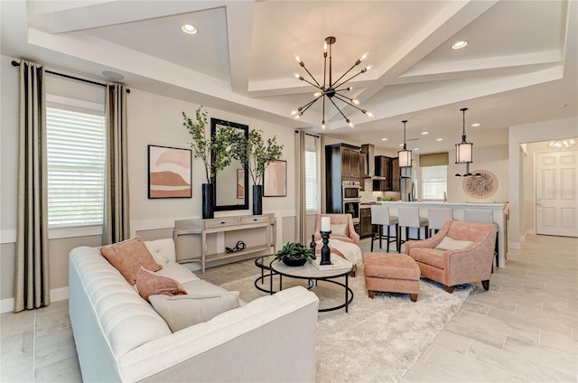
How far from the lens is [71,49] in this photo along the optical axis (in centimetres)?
296

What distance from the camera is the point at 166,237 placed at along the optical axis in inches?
165

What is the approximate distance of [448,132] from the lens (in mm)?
6715

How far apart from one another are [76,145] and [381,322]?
161 inches

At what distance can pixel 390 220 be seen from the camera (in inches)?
224

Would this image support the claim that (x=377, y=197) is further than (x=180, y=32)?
Yes

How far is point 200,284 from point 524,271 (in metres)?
4.90

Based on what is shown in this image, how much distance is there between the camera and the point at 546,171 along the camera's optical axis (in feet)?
25.3

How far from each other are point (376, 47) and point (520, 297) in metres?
3.45

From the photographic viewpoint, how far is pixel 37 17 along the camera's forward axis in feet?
8.42

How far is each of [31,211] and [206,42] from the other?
2728 millimetres

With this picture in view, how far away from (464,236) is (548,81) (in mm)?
2335

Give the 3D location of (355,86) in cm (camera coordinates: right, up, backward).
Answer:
(99, 157, -407)

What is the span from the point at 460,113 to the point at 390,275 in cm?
375

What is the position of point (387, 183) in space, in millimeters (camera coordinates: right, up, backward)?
(3375, 262, -9297)

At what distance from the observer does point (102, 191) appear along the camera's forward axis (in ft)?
11.7

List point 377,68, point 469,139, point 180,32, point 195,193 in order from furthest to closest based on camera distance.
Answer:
point 469,139 → point 195,193 → point 377,68 → point 180,32

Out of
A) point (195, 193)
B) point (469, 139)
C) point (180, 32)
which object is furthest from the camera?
point (469, 139)

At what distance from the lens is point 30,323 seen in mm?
2707

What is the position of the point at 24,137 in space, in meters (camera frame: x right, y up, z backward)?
(-2.89, 0.59, -2.98)

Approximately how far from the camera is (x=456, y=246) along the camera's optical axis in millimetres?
3766

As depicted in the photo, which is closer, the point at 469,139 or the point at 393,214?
the point at 393,214

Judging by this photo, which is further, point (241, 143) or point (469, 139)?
point (469, 139)
